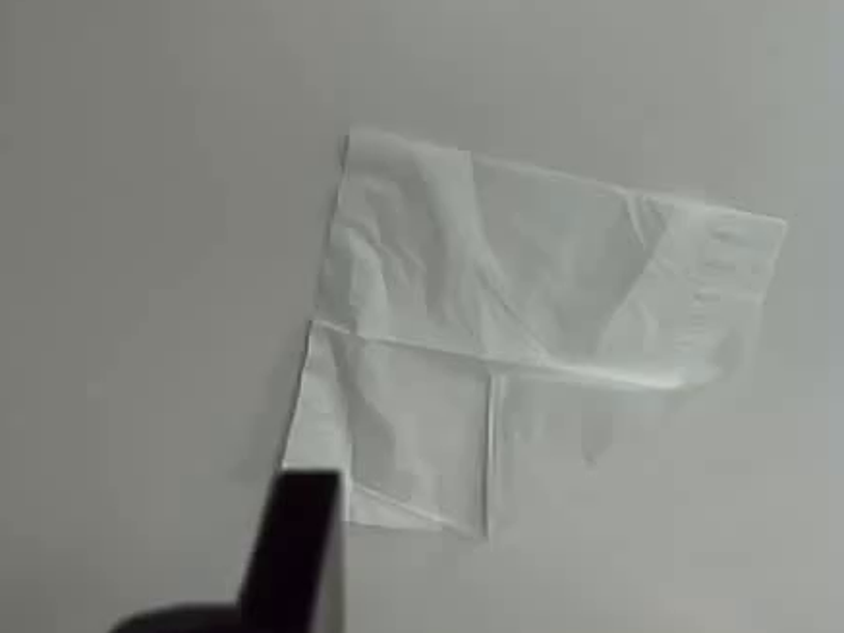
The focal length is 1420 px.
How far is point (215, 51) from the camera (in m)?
0.625
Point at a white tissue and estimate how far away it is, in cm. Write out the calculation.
Location: (539, 296)
Opposite edges: (314, 315), (686, 396)
Size in pixels = sqrt((686 - 314)**2 + (396 - 315)**2) = 381 px
True size ~ 19.2 cm
Distance = focal length * true size / size in pixels = 1420 * 19.2 / 381 = 71.6 cm
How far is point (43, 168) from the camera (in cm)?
64.3
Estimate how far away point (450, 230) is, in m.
0.672
